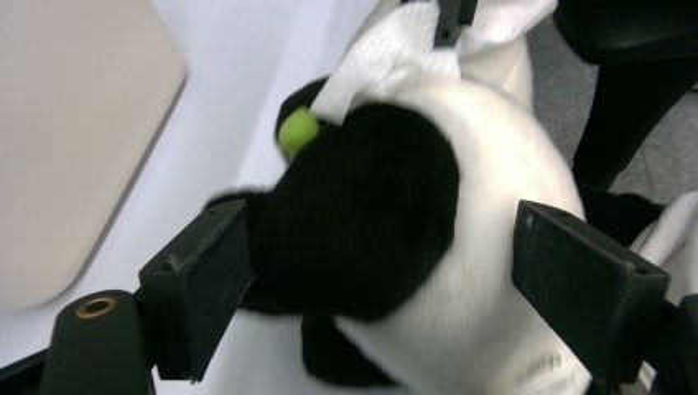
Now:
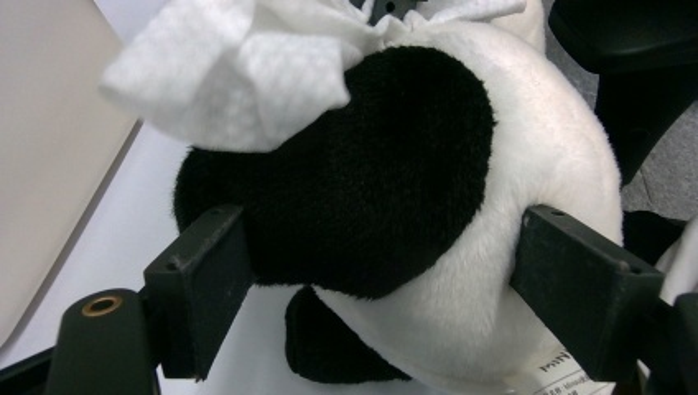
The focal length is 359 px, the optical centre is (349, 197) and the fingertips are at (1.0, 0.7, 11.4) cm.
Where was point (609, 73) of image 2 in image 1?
[609, 63]
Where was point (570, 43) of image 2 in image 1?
[573, 36]
